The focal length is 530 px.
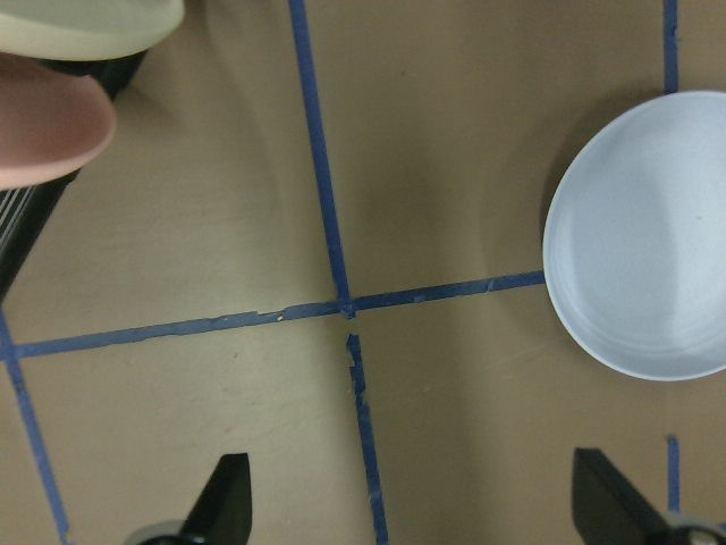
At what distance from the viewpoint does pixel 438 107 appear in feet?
1.165

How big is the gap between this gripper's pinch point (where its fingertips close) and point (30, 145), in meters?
0.212

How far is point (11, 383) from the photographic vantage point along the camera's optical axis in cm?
37.4

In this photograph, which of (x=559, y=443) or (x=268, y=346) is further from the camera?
(x=559, y=443)

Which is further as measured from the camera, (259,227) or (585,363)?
(585,363)

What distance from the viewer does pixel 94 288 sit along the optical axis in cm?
36.4

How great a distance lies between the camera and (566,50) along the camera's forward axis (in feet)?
1.158

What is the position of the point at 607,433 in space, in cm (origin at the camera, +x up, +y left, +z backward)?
(-12.5, -19.0, -41.4)

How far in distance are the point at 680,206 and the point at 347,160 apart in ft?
0.784

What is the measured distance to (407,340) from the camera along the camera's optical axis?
0.387m

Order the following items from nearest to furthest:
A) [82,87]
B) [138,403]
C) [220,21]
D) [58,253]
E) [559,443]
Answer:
[82,87]
[220,21]
[58,253]
[138,403]
[559,443]

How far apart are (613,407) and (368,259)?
0.226 metres

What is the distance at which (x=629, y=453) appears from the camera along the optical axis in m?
0.419

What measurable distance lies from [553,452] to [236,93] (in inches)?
13.94

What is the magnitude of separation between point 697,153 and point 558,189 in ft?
0.357

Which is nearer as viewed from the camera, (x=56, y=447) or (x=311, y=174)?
(x=311, y=174)

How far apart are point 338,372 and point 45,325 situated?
208 mm

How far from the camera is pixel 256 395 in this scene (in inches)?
15.29

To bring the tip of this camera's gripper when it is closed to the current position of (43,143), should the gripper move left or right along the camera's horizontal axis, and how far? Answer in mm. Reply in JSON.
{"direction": "left", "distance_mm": 161}

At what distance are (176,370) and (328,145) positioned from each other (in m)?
0.194

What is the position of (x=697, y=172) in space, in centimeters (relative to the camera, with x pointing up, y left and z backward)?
(7.2, -23.4, -37.0)

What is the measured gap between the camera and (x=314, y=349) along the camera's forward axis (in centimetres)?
38.4

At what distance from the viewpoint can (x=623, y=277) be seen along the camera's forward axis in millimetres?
383

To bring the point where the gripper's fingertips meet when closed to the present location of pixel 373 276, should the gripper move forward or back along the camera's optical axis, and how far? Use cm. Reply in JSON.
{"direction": "forward", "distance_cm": 21.6}

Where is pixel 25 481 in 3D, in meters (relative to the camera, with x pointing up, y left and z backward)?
(-0.155, 0.254, -0.391)

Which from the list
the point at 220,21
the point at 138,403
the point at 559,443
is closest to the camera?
the point at 220,21

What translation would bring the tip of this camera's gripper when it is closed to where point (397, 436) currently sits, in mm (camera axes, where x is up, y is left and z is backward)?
(-66, -12, -242)
